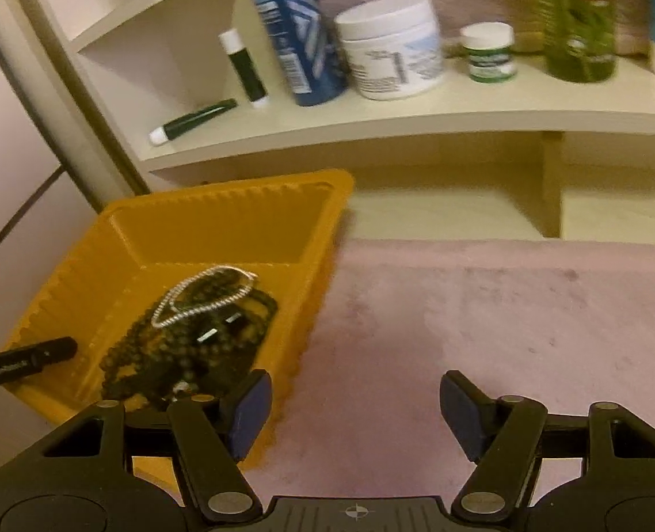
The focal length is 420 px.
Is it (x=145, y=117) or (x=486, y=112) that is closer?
(x=486, y=112)

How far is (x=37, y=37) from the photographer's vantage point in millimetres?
371

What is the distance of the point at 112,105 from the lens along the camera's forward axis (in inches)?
12.89

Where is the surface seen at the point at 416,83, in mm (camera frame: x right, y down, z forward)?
(54, -114, 250)

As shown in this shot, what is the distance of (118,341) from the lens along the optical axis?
1.102ft

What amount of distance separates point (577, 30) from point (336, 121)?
0.16 metres

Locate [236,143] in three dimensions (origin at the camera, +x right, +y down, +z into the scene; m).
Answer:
(-0.067, -0.090, 0.306)

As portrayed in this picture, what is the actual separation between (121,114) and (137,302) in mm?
170

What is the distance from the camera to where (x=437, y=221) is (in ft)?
1.05

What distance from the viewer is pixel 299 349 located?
10.18 inches

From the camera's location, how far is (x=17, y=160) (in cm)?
43.3

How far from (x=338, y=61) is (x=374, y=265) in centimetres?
14.8

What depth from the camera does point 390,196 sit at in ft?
1.20

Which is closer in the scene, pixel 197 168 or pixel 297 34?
pixel 297 34

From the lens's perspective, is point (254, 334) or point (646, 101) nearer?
point (646, 101)

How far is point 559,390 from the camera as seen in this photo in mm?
194

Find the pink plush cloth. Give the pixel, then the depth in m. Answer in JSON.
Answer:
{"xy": [587, 338], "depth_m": 0.207}

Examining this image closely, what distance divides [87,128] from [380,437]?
1.594ft
